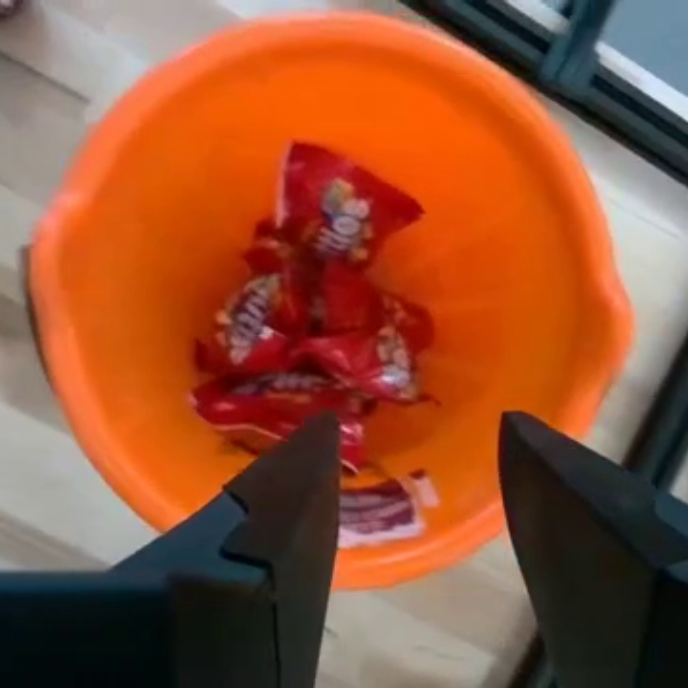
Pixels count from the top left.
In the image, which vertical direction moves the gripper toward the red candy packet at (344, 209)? Up
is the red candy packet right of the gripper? No
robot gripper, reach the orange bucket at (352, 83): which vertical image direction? Up
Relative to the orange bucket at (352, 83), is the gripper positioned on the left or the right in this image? Right
